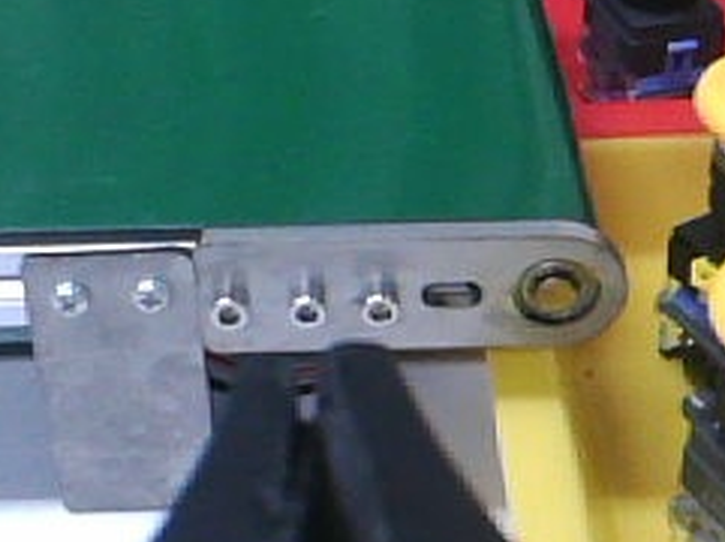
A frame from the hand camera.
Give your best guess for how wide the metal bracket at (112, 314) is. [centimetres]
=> 3.2 centimetres
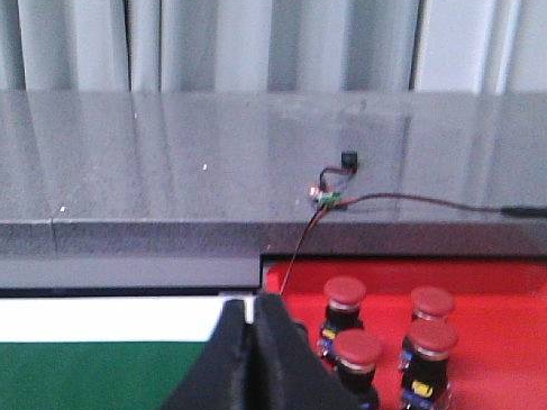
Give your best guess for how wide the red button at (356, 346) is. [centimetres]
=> 3.5 centimetres
